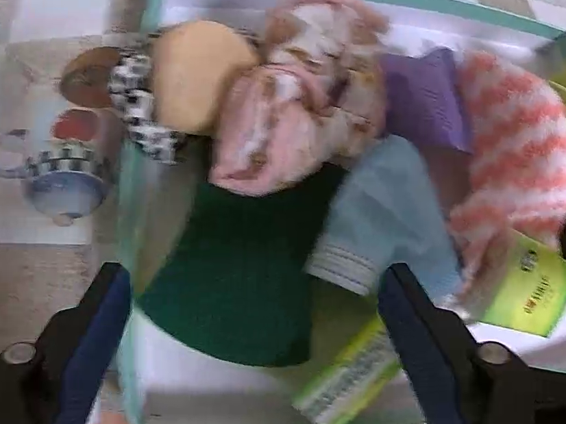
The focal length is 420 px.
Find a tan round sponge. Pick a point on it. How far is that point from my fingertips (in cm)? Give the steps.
Where the fingertips would meet: at (251, 270), depth ≈ 13.1 cm
Tan round sponge: at (199, 59), depth ≈ 16.2 cm
Ahead = object depth - fingertip depth = 16.2 - 13.1 = 3.1 cm
Right of the fingertips ≈ -2.1 cm
Down from the fingertips ≈ -7.5 cm
Straight-line distance = √(ahead² + right² + down²) = √(3.1² + (-2.1)² + (-7.5)²) = 8.4 cm
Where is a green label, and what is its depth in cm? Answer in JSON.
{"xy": [541, 281], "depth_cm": 16.6}
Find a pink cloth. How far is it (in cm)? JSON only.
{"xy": [305, 108], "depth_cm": 15.8}
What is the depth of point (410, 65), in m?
0.189
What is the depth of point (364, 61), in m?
0.167
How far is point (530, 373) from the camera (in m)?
0.064
